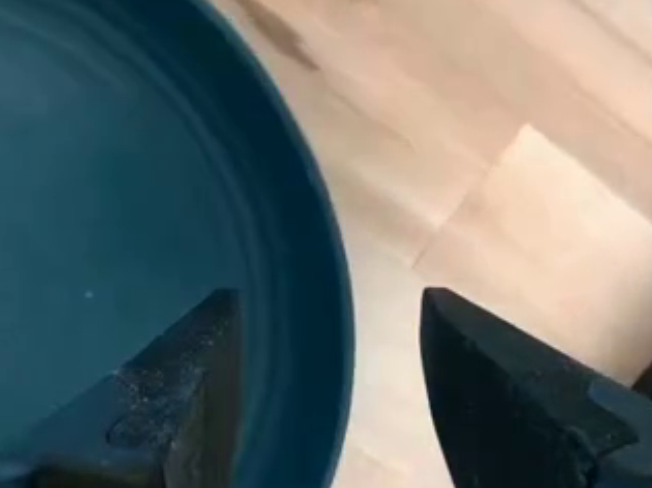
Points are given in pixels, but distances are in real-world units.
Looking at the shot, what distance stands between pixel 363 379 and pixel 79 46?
0.109 meters

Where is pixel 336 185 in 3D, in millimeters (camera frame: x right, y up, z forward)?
(2, 15, 169)

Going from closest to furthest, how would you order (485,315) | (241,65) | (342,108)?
1. (485,315)
2. (241,65)
3. (342,108)

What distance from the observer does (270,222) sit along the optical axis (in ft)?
0.520

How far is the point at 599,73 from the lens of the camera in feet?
0.564

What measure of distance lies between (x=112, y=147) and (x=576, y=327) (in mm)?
129

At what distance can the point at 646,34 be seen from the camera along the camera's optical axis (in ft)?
0.562

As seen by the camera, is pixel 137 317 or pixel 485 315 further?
pixel 137 317

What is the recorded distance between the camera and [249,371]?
0.168m

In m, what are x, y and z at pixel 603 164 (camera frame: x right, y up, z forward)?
(0.071, 0.021, 0.178)

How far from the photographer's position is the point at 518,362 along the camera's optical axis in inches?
3.18

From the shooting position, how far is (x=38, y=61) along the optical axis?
145mm

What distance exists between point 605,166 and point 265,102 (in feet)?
0.302

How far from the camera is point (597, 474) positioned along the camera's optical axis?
63mm

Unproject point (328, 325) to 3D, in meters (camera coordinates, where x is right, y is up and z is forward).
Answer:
(0.000, -0.018, 0.156)

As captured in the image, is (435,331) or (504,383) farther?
(435,331)

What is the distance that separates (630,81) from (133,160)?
0.126 metres

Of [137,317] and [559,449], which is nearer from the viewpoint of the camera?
[559,449]

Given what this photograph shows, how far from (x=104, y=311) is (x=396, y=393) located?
0.079 meters

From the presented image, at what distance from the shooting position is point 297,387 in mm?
164

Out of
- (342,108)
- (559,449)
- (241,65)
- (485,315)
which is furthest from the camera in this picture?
(342,108)

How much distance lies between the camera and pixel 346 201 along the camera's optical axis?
0.170 meters

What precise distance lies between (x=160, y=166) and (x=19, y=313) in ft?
0.161
